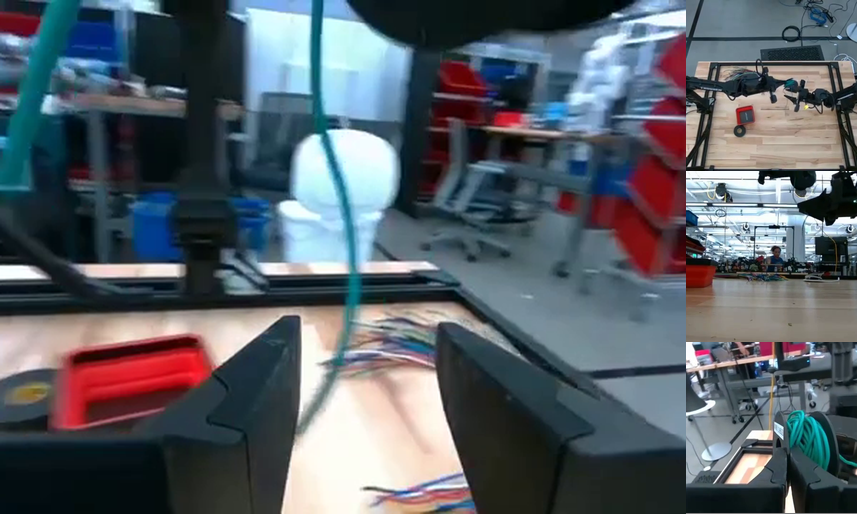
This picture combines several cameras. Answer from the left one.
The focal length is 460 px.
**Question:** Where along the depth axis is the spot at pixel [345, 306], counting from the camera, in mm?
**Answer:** 636mm, roughly.

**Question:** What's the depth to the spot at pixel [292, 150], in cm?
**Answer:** Maybe 361.6cm.

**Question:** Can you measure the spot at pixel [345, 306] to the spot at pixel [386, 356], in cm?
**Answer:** Just about 14.1cm.

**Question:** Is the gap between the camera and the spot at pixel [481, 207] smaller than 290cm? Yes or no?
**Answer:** No.

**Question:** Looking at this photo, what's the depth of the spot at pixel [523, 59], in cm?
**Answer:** Estimated at 404.2cm.

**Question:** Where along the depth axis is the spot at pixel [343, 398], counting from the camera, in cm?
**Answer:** Looks like 43.9cm.

